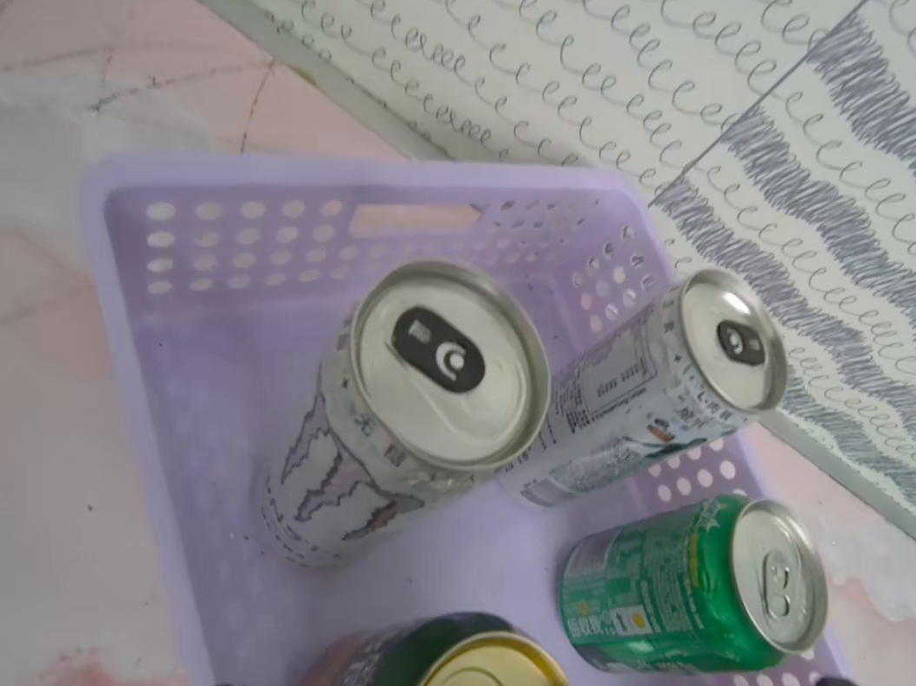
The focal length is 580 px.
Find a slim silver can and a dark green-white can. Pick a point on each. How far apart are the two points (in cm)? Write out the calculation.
Slim silver can: pixel (688, 369), depth ≈ 20.0 cm
Dark green-white can: pixel (693, 589), depth ≈ 22.2 cm
Offset across the image ≈ 7.8 cm
Depth offset = 22.2 − 20.0 = 2.2 cm
Distance = √(offset across the image² + depth offset²) = √(7.8² + 2.2²) = 8.1 cm
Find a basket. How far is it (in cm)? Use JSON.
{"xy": [238, 246], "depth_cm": 23.5}
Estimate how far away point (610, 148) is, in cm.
35.9
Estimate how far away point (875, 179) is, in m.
0.325
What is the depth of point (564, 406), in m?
0.255
